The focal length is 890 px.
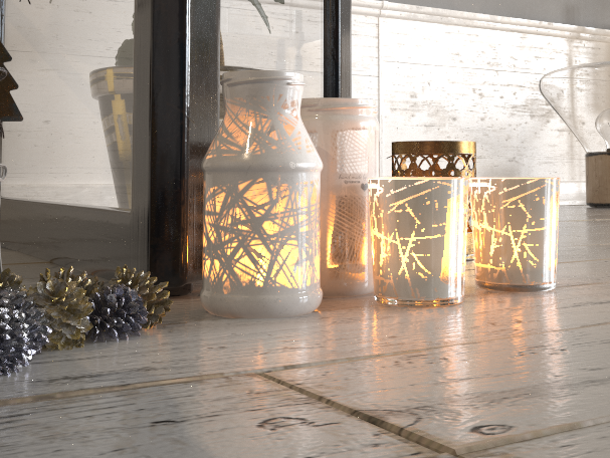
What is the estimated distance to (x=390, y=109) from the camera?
254 centimetres

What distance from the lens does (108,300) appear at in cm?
56

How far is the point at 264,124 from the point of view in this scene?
0.64m

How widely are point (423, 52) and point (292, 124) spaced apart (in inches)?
79.7

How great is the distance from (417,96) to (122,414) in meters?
2.28

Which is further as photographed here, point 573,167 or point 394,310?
point 573,167

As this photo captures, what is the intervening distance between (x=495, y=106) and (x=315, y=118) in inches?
83.4

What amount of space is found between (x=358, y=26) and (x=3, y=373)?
6.98ft

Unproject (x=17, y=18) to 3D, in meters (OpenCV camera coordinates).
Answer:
(-0.40, -0.30, 1.24)

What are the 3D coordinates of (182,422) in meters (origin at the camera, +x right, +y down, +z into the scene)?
(-0.05, 0.08, 0.38)

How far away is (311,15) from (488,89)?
169cm

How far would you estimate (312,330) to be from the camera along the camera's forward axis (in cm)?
59

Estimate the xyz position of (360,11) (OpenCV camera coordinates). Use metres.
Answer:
(0.16, -0.61, 2.46)

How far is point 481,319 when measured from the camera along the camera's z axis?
0.63 meters

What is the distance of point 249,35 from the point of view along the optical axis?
2.99 feet

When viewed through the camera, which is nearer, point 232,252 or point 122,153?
point 232,252

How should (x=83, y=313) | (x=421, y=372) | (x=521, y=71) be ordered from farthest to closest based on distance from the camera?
(x=521, y=71) → (x=83, y=313) → (x=421, y=372)

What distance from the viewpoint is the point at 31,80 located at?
1.16 metres

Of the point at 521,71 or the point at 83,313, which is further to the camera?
the point at 521,71

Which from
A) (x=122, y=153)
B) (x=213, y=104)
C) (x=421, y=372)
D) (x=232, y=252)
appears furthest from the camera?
(x=122, y=153)

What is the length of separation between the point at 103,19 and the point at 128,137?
15cm

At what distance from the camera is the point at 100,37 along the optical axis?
915 millimetres

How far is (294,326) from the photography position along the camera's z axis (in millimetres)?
610
